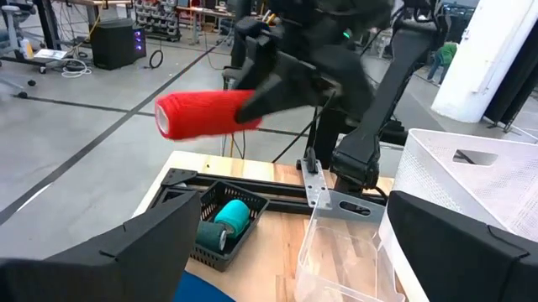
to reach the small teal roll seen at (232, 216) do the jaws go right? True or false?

False

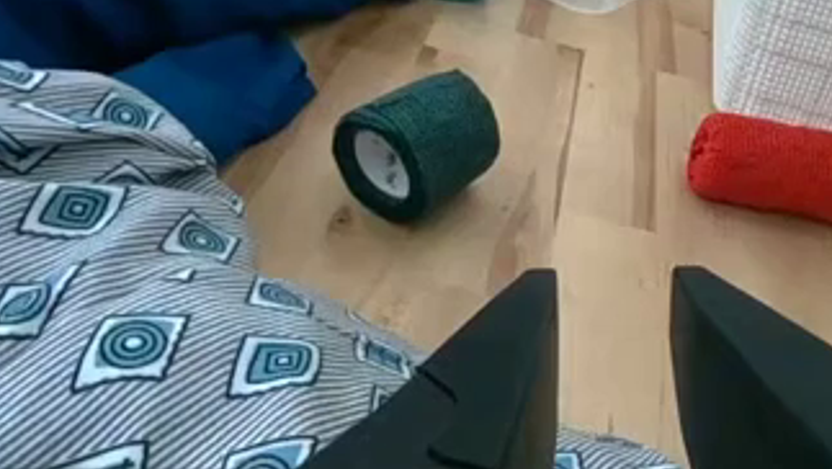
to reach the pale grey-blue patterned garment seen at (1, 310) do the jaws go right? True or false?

False

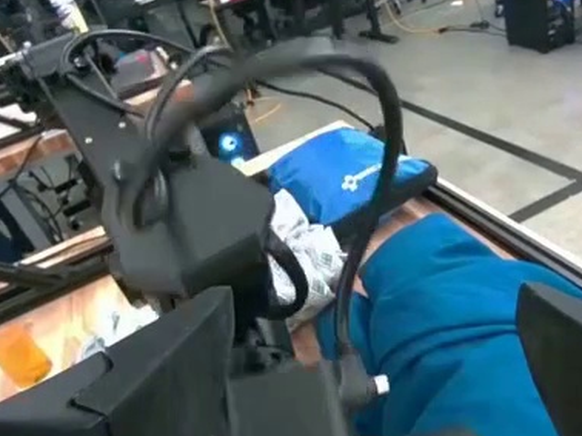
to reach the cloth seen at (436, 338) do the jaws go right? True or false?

True

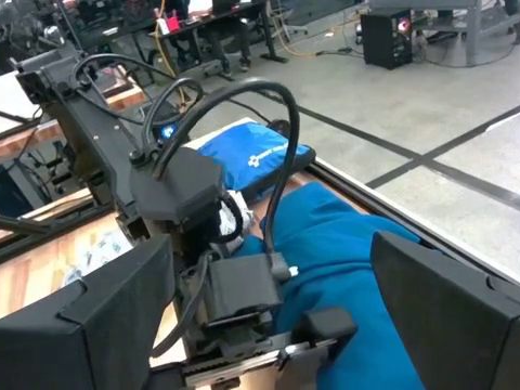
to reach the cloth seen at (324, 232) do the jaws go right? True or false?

True

